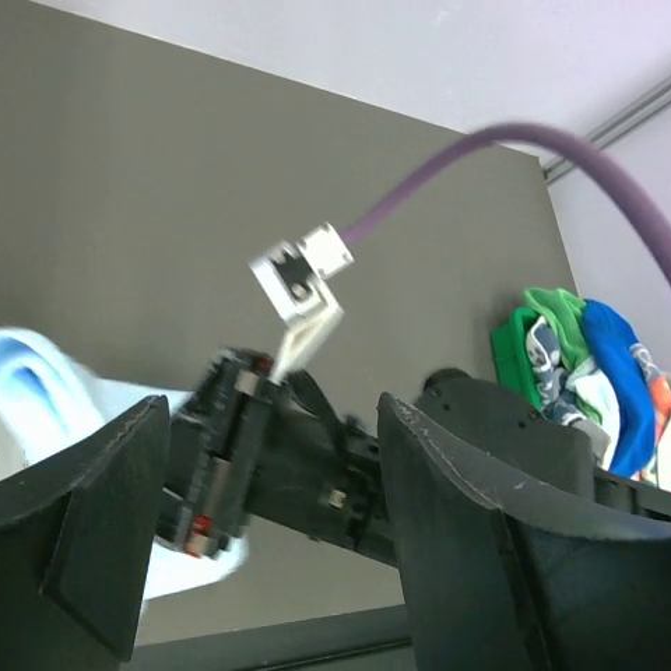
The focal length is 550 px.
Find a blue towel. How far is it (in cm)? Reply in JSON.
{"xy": [611, 336], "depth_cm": 71.5}
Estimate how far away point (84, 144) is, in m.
0.611
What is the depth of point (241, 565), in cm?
53.1
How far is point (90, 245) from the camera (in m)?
0.574
